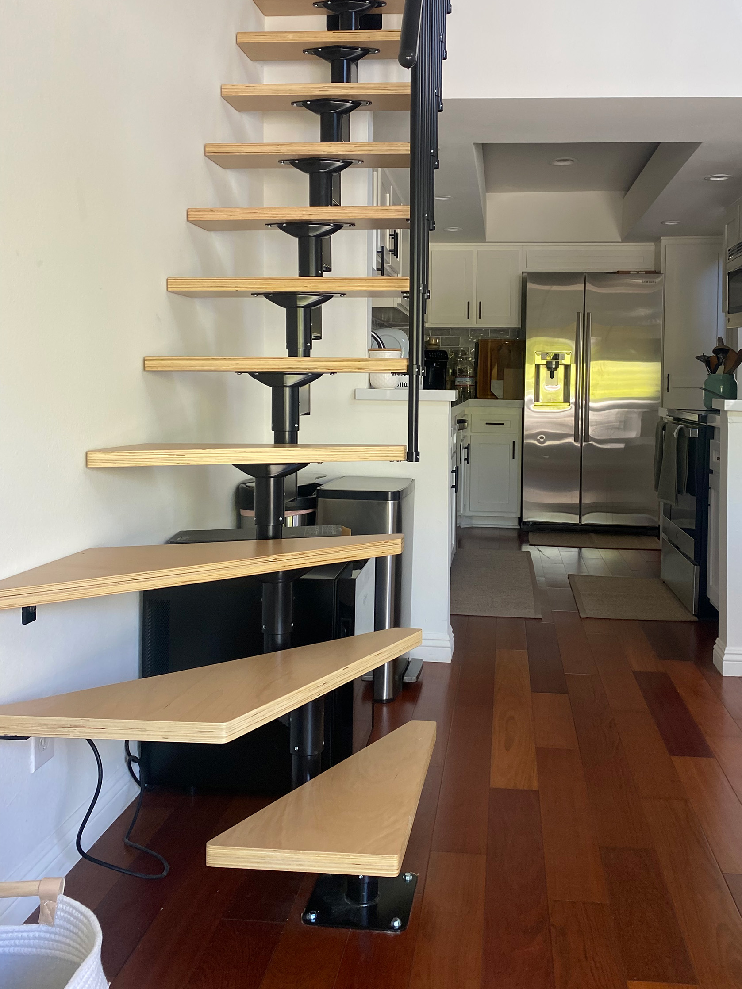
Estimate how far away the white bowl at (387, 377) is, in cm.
330.1
